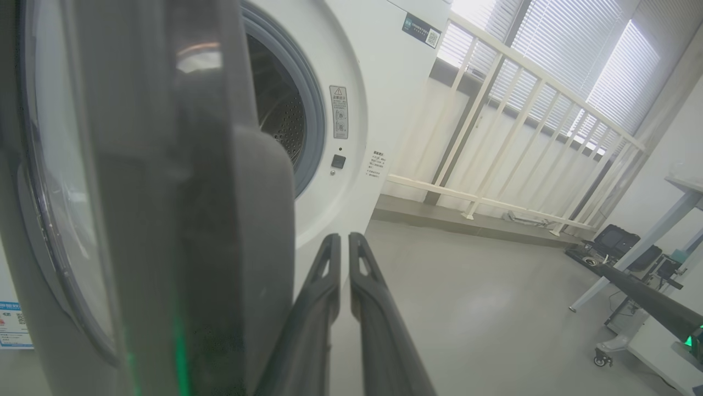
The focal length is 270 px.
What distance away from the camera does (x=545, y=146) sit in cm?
194.5

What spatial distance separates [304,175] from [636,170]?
3.468 metres

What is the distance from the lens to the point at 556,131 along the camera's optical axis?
1900 mm

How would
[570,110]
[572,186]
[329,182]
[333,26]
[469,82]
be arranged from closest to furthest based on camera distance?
[333,26] → [329,182] → [469,82] → [570,110] → [572,186]

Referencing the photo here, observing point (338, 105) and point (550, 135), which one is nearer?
point (338, 105)

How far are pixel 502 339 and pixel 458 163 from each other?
1.122m

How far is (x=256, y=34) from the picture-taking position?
35.2 centimetres

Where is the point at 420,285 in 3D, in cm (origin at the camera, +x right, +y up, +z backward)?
(27.9, -29.3, -108.6)

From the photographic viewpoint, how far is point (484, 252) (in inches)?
64.71

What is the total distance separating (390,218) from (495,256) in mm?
696

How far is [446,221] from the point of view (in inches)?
68.16

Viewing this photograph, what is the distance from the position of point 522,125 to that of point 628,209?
183.8 cm

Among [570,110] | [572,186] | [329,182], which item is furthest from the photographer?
[572,186]

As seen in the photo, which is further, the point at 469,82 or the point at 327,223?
the point at 469,82

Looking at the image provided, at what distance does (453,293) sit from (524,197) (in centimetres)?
146.6

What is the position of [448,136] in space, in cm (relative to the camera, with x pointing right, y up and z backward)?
(59.6, 46.3, -165.5)

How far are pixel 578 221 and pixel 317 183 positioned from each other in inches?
119.88

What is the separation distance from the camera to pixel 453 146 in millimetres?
1661

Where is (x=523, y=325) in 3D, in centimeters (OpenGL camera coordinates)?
(68.6, -45.4, -106.6)

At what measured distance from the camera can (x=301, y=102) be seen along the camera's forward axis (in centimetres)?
41.8

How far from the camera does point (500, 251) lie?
1.737 metres

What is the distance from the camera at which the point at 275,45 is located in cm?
36.4

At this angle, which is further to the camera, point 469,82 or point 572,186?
point 572,186
